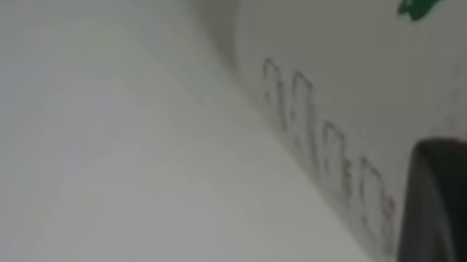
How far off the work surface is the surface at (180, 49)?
Approximately 0.0cm

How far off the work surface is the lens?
Approximately 21.8cm

